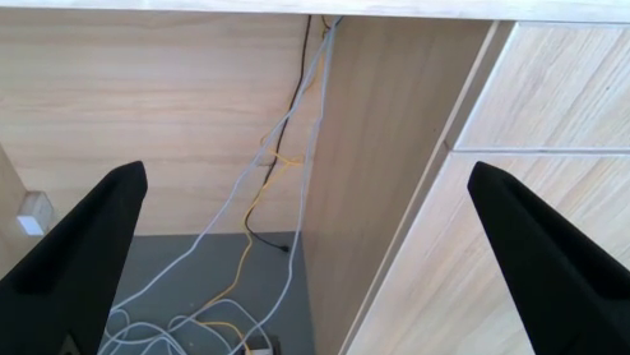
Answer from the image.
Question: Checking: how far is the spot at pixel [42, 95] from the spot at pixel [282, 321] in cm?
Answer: Roughly 80.7 cm in a straight line.

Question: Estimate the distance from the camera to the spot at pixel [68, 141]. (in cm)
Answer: Its depth is about 98.3 cm.

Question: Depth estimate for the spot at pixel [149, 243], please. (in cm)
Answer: 125.2 cm or so.

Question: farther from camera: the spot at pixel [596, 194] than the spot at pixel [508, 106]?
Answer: yes

